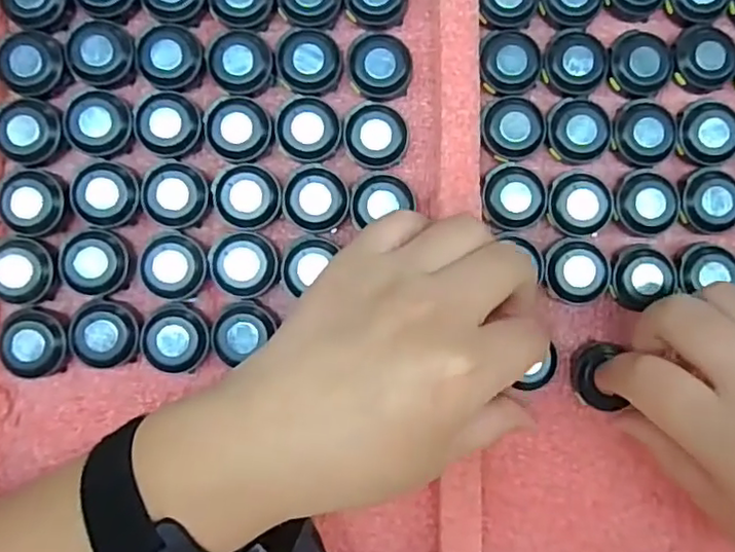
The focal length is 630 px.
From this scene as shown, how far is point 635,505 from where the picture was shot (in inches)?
11.46

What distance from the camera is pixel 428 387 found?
0.20 m

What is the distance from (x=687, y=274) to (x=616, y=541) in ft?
0.42

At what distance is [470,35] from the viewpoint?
277 mm

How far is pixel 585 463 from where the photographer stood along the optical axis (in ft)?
0.96

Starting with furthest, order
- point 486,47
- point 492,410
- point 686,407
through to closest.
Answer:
point 486,47 > point 492,410 > point 686,407

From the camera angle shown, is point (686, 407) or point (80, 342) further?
point (80, 342)

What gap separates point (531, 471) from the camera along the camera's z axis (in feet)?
0.96

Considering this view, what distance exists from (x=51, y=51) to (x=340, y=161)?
5.37 inches

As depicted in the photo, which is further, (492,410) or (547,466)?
(547,466)

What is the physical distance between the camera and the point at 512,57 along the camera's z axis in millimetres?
278

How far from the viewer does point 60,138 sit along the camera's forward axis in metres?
0.29

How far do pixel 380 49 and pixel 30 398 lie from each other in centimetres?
22.3

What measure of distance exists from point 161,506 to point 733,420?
19.0 centimetres

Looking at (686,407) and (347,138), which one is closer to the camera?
(686,407)

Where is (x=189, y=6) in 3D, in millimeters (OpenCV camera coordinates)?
(-80, -123, 286)

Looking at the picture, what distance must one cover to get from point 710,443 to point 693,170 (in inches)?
5.21

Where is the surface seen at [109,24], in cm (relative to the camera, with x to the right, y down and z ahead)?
(-11.5, -11.4, 28.8)

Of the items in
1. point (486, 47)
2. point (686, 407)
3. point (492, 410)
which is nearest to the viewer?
point (686, 407)

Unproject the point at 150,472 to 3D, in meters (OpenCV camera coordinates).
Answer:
(-0.071, 0.065, 0.223)

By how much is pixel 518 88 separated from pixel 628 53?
5.3 centimetres

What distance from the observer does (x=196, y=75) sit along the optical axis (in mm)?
289

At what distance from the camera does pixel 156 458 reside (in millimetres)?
224
